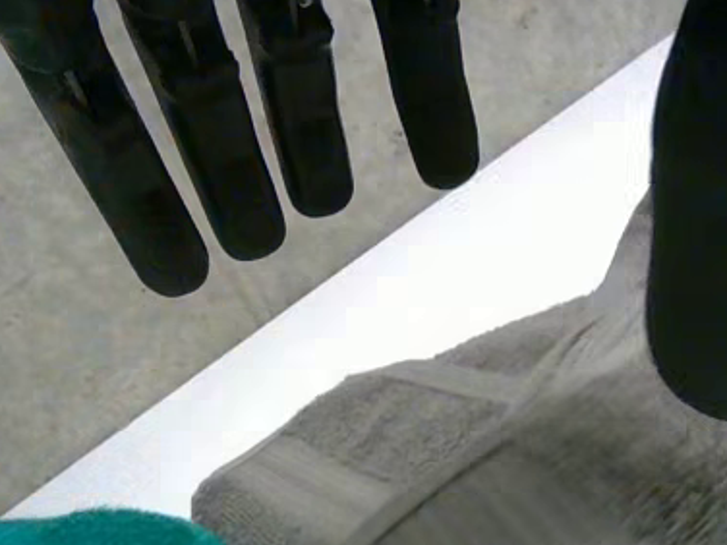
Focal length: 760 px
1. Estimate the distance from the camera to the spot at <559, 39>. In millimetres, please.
Depth: 858mm.
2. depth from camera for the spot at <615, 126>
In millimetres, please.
Approximately 675mm.
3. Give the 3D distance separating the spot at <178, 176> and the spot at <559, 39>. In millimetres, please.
I'd say 454mm.
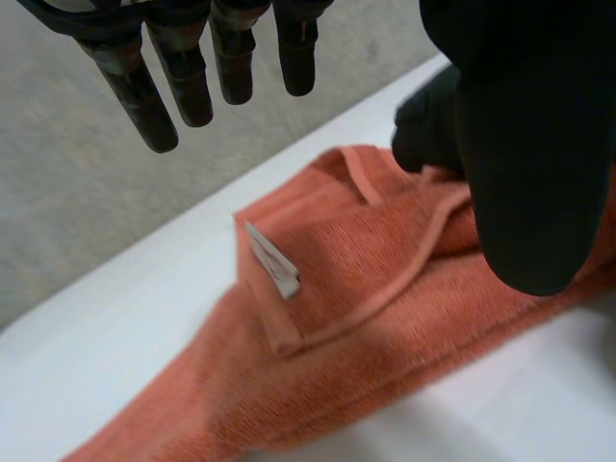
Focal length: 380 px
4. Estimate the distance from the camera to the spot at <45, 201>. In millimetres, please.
Depth: 529mm.
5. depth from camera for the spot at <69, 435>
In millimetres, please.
Approximately 279mm.
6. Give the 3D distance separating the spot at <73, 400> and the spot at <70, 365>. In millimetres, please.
I'd say 64mm.
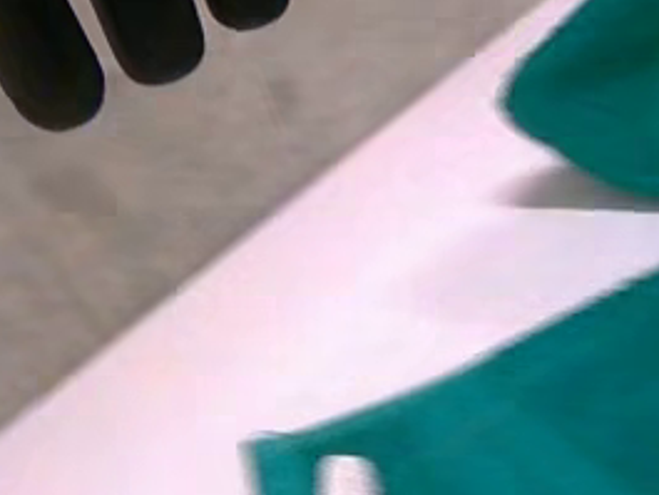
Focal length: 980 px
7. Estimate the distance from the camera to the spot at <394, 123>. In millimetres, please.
Depth: 810mm.
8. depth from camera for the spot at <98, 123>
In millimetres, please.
Approximately 687mm.
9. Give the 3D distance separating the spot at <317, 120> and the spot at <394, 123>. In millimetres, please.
I'd say 69mm.
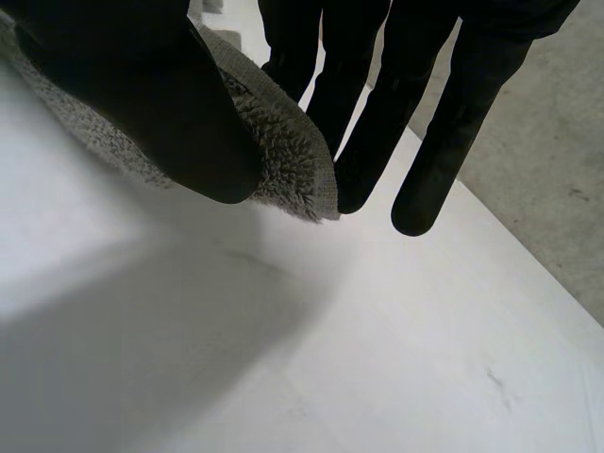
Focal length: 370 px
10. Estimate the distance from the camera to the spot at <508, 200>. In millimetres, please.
Depth: 598mm.
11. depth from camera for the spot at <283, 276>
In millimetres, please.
Approximately 224mm.
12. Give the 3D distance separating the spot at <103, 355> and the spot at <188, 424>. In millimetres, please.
I'd say 42mm.
